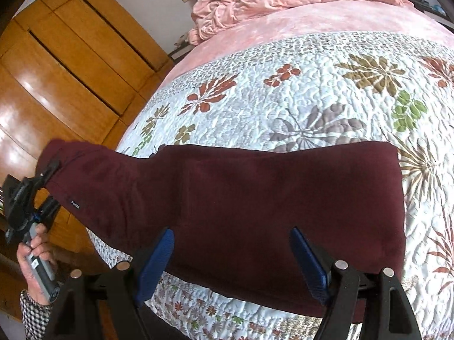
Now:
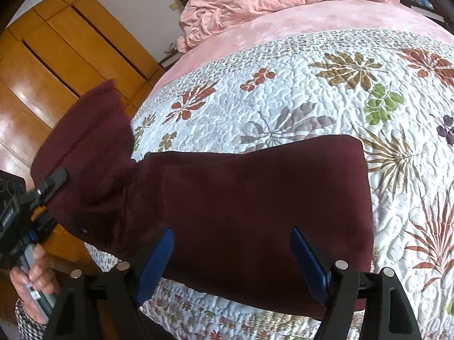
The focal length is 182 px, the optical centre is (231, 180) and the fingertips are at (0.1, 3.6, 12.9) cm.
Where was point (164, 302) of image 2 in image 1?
[183, 306]
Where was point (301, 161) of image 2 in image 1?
[342, 166]
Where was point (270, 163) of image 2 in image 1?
[308, 165]
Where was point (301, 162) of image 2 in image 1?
[343, 166]
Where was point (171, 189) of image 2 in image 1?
[193, 184]
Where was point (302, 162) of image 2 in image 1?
[344, 167]
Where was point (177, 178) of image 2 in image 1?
[200, 173]
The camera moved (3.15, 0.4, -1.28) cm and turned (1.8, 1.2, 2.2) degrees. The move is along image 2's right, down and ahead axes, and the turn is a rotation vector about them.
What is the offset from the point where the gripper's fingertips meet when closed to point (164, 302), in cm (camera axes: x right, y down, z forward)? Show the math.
Match in image 1: (183, 306)
Lens distortion: too large to triangulate
Estimated depth ~ 18.5 cm
Right of the camera ~ -8.8 cm
Down from the camera ~ 15.8 cm
From the fingertips = (right, down, depth) - fingertips = (-8.8, 15.8, 18.5) - (0.1, 3.6, 12.9) = (-8.9, 12.2, 5.6) cm
Is that point where the fingertips would close? no
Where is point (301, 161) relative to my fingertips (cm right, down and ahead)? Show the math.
Match in image 1: (342, 166)
Lens distortion: too large to triangulate
Estimated depth ~ 15.0 cm
Right of the camera ~ 6.1 cm
Down from the camera ~ -1.6 cm
From the fingertips = (right, down, depth) - fingertips = (6.1, -1.6, 15.0) - (0.1, 3.6, 12.9) = (6.0, -5.2, 2.1) cm
Is that point where the fingertips would close? no
